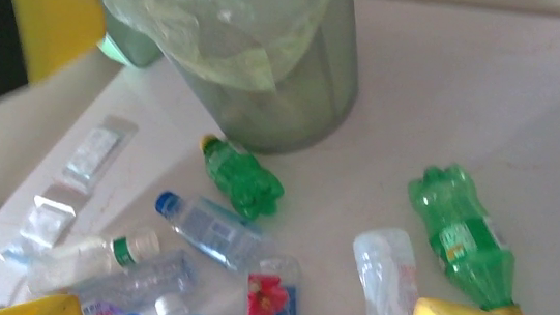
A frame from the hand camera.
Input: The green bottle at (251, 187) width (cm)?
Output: 5.5 centimeters.
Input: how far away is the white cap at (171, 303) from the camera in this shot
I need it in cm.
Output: 44.2 centimeters.
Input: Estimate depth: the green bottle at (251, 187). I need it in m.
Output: 0.464 meters.
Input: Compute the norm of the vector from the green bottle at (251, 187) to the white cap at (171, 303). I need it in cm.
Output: 15.4 centimeters.
